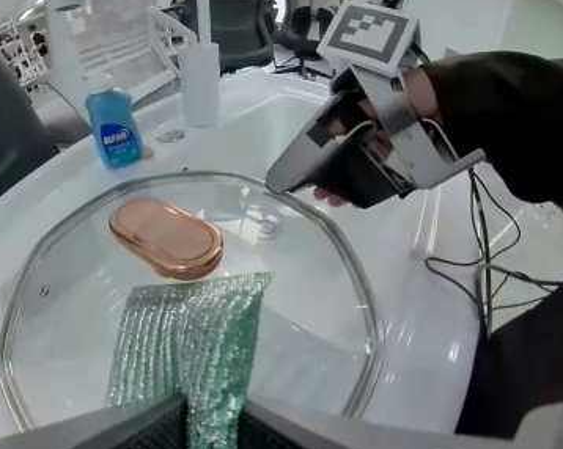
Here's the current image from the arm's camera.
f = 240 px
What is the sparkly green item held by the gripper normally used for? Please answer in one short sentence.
It is normally used for scrubbing and cleaning surfaces or dishes.
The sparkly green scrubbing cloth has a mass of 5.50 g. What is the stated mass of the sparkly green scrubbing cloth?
5.50 g
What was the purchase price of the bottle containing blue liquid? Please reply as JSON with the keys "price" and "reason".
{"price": null, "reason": "The price cannot be determined from the photo"}
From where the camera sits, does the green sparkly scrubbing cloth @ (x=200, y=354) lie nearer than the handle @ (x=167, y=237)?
yep
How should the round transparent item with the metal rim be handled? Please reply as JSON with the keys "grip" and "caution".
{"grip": "Hold it firmly and keep it level", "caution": "Avoid dropping or knocking it, as it may break if it is glass"}
